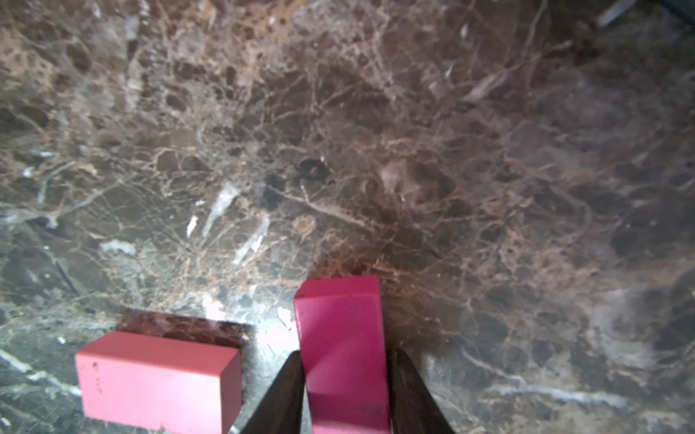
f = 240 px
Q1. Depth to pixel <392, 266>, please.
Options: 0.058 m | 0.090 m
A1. 0.090 m

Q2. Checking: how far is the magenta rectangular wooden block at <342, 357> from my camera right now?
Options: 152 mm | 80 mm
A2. 80 mm

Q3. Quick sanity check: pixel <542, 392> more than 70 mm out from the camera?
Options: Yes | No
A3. Yes

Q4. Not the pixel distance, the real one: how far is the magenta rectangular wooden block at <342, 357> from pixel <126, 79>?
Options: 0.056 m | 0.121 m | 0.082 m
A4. 0.121 m

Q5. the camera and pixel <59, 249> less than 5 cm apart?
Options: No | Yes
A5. No

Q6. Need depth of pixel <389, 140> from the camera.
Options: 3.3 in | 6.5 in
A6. 3.3 in

